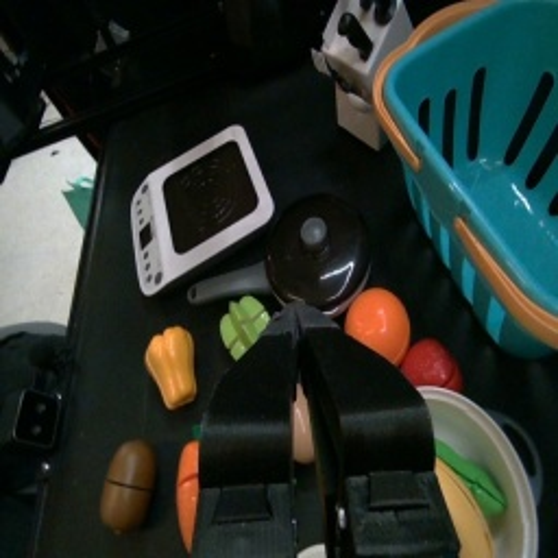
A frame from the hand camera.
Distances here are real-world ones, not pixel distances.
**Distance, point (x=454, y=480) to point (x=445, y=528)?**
Approximately 8.8 inches.

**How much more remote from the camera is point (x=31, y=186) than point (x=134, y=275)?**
I'd say 59.2 inches.

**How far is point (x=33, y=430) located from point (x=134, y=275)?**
Looks like 7.1 inches.

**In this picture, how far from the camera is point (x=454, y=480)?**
9.9 inches, roughly.

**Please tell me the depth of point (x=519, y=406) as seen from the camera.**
Somewhere near 11.9 inches.

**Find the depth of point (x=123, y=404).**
That's 15.4 inches.

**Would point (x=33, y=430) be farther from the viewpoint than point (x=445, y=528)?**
yes

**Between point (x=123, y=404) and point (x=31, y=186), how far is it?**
Around 82.5 inches.

